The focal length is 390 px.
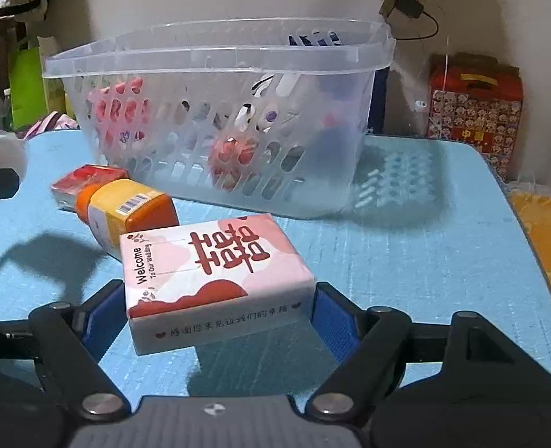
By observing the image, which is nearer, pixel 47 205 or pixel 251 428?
pixel 251 428

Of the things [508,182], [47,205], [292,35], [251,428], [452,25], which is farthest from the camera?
[508,182]

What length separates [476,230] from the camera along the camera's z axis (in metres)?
0.27

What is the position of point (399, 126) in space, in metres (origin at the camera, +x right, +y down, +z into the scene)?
(0.344, -0.260, 1.017)

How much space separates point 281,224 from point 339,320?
184 millimetres

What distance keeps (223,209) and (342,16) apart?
812mm

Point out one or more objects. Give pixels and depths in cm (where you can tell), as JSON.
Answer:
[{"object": "clear slotted basket", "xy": [225, 117]}, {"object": "orange-and-yellow bottle", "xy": [130, 215], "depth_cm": 21.8}, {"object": "pink-and-white tissue pack", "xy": [217, 278], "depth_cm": 11.8}, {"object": "red gift box", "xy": [473, 107], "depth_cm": 88.2}, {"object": "red-and-white pack", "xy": [86, 181]}]

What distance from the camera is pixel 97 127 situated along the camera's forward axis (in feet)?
1.00

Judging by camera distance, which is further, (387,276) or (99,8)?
(99,8)

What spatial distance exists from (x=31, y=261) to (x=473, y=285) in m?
0.31

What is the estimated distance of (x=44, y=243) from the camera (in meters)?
0.27

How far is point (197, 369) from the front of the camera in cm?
18.5

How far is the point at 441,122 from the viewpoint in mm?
935

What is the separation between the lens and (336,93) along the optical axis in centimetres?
22.6

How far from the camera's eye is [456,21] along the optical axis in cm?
82.0

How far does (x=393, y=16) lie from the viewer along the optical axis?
85.0 cm

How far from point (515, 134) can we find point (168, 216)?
0.99m

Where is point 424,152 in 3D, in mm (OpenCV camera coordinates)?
(155, -70, 380)
